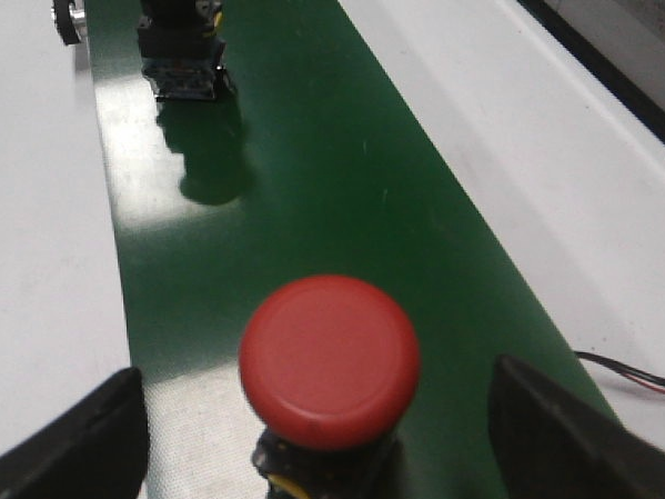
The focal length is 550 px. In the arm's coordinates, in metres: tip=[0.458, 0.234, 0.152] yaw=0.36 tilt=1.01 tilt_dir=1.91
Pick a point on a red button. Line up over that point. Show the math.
Red button: pixel (331, 361)
Spot straight below the gripper: (327, 404)
Gap right in the image ≈ 0.002 m
Gap up in the image ≈ 0.007 m
Image right, in the arm's axes = (cos(yaw), sin(yaw)) = (cos(0.36), sin(0.36)) = (0.936, 0.352)
Image up, in the arm's axes = (-sin(yaw), cos(yaw)) = (-0.352, 0.936)
Move = gap right × image right + gap up × image up = 0.002 × (0.936, 0.352) + 0.007 × (-0.352, 0.936) = (-0.001, 0.007) m
New position = tip + move = (0.458, 0.234) + (-0.001, 0.007) = (0.457, 0.241) m
Length of the move = √((-0.001)² + 0.007²) = 0.007 m
Lined up to begin with (within 0.02 m)? 0.007 < 0.02, so yes
